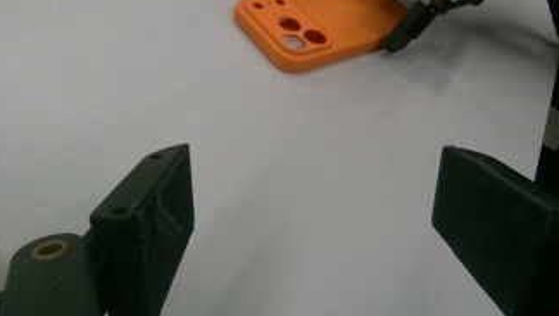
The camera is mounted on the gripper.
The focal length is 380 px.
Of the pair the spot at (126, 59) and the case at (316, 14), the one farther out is the case at (316, 14).
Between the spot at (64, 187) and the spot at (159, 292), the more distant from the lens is the spot at (64, 187).
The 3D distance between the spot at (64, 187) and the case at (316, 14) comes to 8.2 inches.
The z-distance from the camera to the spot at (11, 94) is 7.6 inches.
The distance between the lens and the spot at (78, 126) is 7.5 inches.
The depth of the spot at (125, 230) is 2.7 inches.
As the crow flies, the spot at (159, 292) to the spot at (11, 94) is 6.8 inches.
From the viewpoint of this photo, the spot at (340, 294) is 6.7 inches away.
